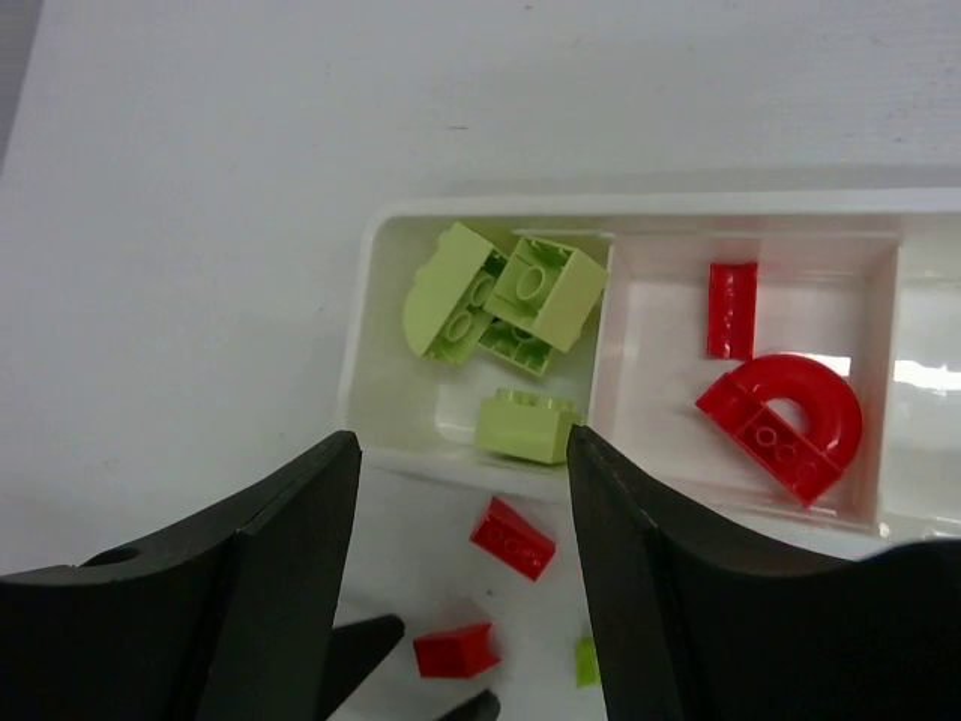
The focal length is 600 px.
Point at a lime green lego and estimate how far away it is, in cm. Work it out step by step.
Location: (548, 289)
Opposite edges: (526, 331), (569, 248)
Span in the image = √((569 − 526)² + (331 − 248)²) = 93 px
Physical span ≈ 3.2 cm
Depth = focal length × physical span ÷ span in the image = 600 × 3.2 ÷ 93 = 20.6 cm
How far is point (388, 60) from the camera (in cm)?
31.2
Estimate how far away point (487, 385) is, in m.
0.261
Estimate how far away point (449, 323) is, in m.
0.218
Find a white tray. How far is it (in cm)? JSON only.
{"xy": [859, 292], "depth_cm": 20.6}
